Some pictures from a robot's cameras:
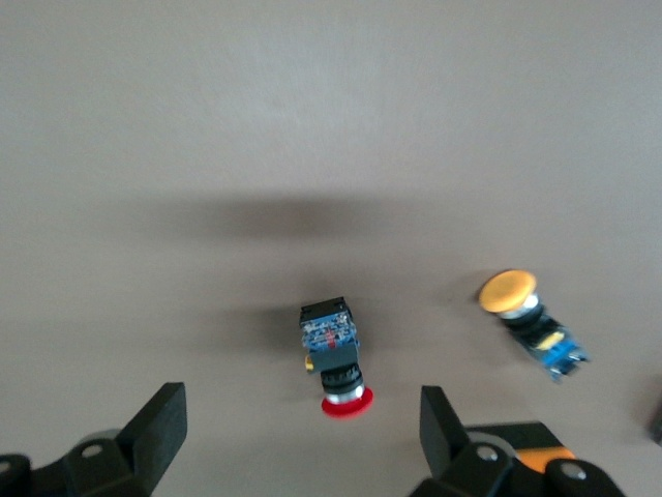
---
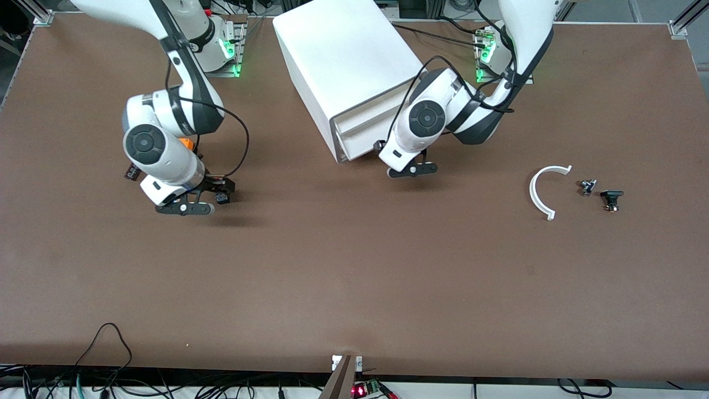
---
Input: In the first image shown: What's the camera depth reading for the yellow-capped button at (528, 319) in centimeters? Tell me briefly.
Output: About 27.2 centimetres.
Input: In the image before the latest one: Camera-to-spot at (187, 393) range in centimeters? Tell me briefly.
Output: Approximately 30.1 centimetres.
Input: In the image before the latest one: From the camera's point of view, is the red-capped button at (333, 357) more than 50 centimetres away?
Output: no
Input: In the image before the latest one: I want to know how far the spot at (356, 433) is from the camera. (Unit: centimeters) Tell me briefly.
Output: Depth: 32.0 centimetres.
